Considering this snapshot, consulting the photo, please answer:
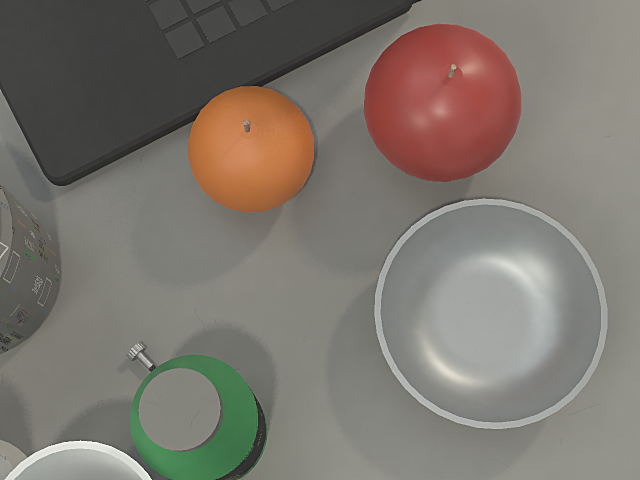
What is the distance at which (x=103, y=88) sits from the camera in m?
0.555

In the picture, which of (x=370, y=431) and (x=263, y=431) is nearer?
(x=263, y=431)

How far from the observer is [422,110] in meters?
0.493

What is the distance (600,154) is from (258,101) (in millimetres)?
187

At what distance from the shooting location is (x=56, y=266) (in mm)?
532

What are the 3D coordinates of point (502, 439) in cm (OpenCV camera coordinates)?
(9.1, 9.9, 52.4)

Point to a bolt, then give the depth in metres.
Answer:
[140, 356], 0.526 metres

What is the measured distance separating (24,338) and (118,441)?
70 mm

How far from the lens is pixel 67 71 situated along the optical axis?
557mm

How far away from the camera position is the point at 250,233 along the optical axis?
54.8cm

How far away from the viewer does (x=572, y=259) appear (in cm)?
52.2

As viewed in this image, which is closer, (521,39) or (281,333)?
(281,333)

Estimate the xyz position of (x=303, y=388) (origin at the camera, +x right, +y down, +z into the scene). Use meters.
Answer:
(-0.008, 0.075, 0.529)

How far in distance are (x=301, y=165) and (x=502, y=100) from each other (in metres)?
0.101

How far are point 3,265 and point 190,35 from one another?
176mm

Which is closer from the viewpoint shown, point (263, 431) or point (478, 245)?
point (263, 431)

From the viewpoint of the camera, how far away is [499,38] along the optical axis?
1.886 ft

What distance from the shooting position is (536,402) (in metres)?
0.509
